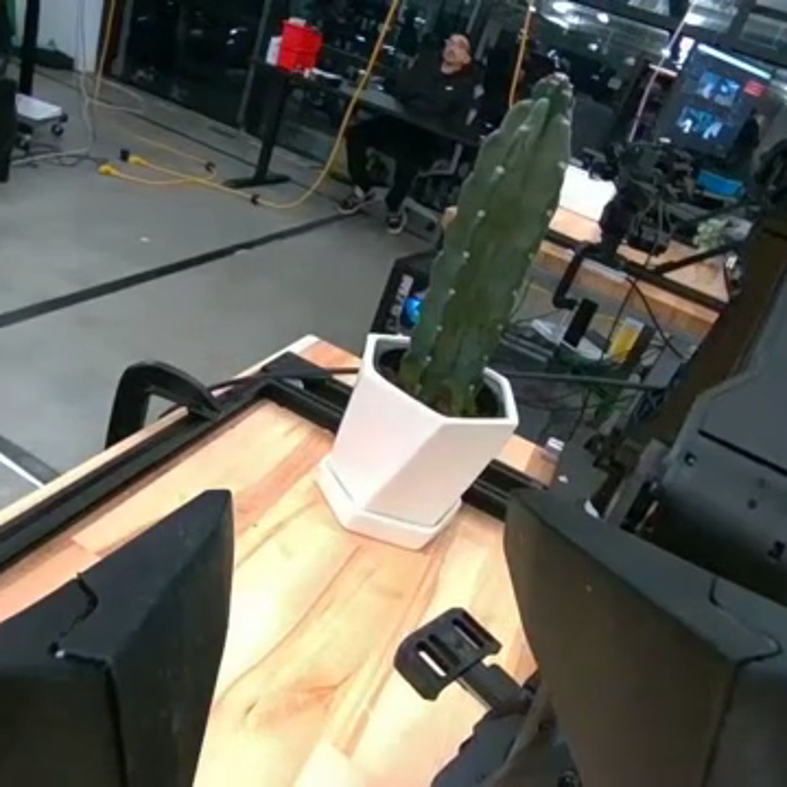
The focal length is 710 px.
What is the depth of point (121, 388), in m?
0.664
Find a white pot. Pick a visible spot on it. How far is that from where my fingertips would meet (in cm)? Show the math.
Where the fingertips would meet: at (383, 524), depth ≈ 11.0 cm
White pot: at (407, 460), depth ≈ 55.6 cm
Ahead = object depth - fingertip depth = 55.6 - 11.0 = 44.6 cm
Right of the fingertips ≈ 6.1 cm
Down from the fingertips ≈ 2.7 cm
Distance = √(ahead² + right² + down²) = √(44.6² + 6.1² + 2.7²) = 45.1 cm
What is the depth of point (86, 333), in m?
2.539
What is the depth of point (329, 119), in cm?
522.2
